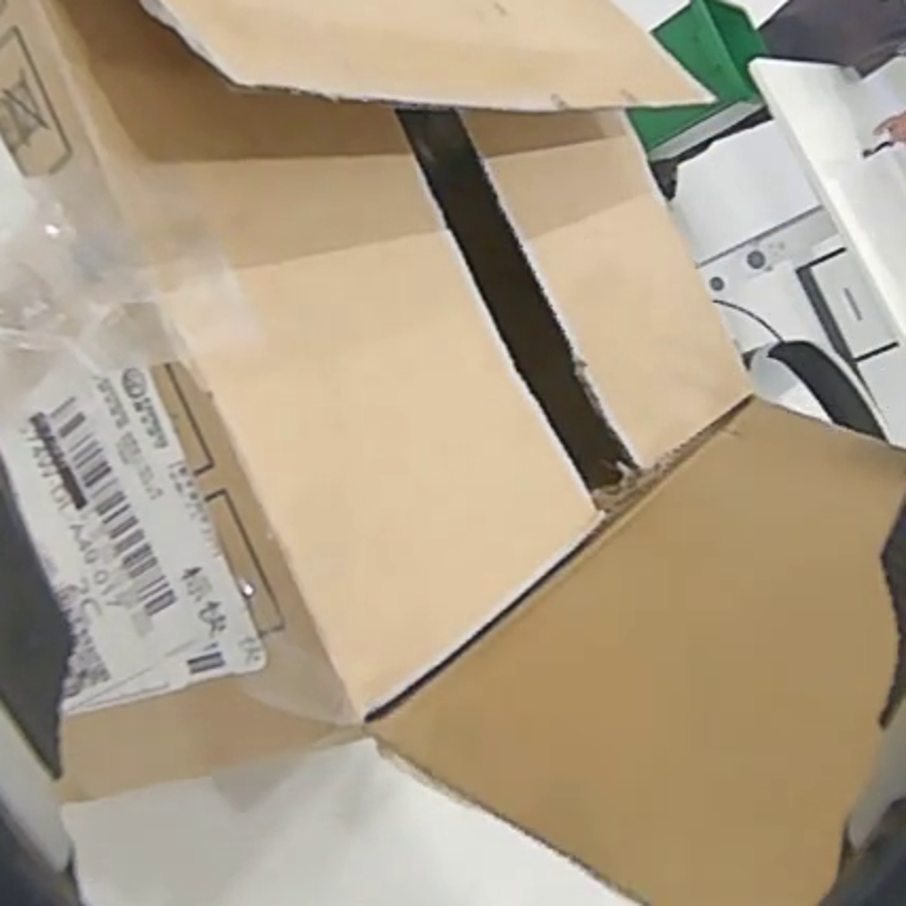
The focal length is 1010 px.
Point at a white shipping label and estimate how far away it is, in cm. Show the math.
Location: (100, 475)
Edges: (85, 374), (167, 691)
Size in pixels = √((167 − 85)² + (691 − 374)²) = 327 px
Real size ≈ 7.6 cm
Distance = focal length × real size ÷ size in pixels = 1010 × 7.6 ÷ 327 = 23.5 cm
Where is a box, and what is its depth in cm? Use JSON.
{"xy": [439, 458], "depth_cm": 25.5}
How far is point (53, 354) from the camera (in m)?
0.227
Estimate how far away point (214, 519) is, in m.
0.212
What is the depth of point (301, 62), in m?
0.218
